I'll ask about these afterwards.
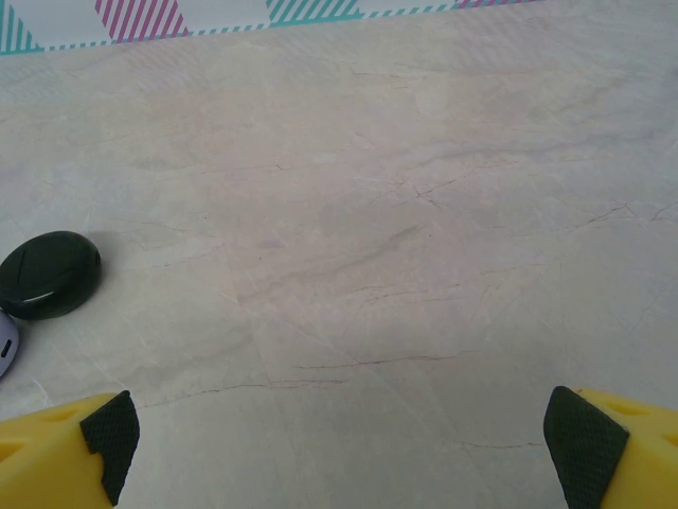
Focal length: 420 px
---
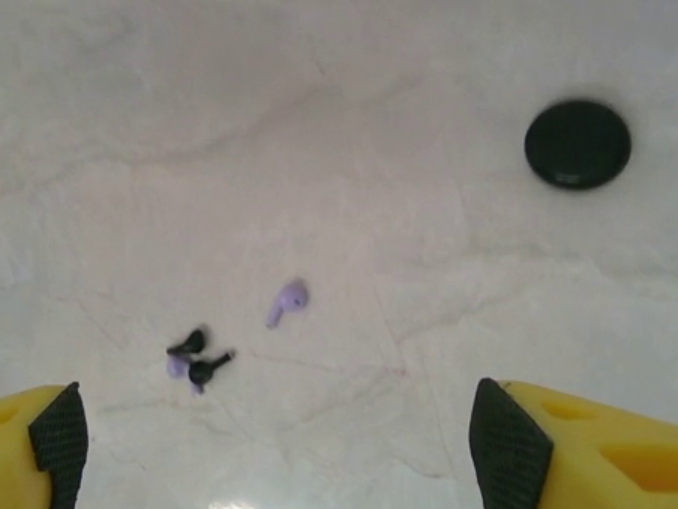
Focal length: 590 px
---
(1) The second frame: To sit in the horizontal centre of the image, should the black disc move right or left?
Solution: Left
